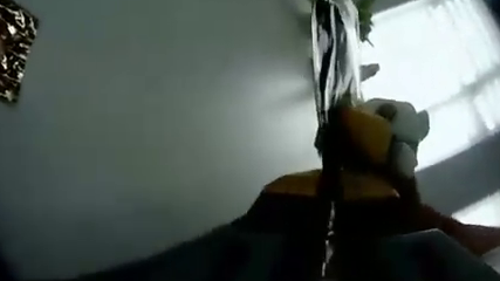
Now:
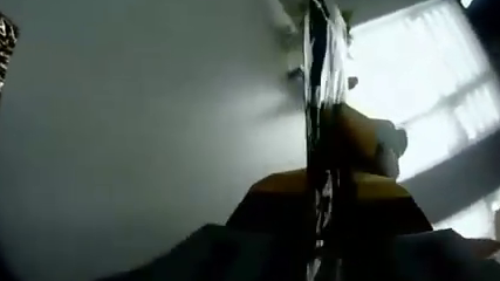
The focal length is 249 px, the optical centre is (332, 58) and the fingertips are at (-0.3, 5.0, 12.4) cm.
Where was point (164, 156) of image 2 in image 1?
[185, 144]
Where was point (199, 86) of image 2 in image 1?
[221, 73]
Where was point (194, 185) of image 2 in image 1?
[215, 173]
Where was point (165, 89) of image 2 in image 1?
[187, 77]
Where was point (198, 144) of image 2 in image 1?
[220, 131]
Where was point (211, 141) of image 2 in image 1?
[233, 127]
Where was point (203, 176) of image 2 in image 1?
[224, 163]
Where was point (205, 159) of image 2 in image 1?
[226, 147]
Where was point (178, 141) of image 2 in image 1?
[199, 128]
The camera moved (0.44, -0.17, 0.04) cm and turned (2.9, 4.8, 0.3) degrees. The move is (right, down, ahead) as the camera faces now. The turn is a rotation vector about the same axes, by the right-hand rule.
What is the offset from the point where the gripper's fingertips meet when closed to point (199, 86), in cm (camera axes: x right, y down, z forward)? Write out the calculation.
Match in image 1: (221, 73)
Lens distortion: too large to triangulate
Depth ≈ 31.4 cm
Right of the camera ≈ -18.8 cm
Down from the camera ≈ 4.0 cm
From the fingertips = (right, down, depth) - fingertips = (-18.8, 4.0, 31.4) - (-0.3, 5.0, 12.4) = (-18.5, -1.0, 19.0) cm
Would closing now pinch that exact spot? no
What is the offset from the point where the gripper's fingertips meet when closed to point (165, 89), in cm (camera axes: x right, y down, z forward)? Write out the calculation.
Match in image 1: (187, 77)
Lens distortion: too large to triangulate
Depth ≈ 23.3 cm
Right of the camera ≈ -18.9 cm
Down from the camera ≈ 3.6 cm
From the fingertips = (right, down, depth) - fingertips = (-18.9, 3.6, 23.3) - (-0.3, 5.0, 12.4) = (-18.6, -1.4, 10.9) cm
Would closing now pinch that exact spot? no
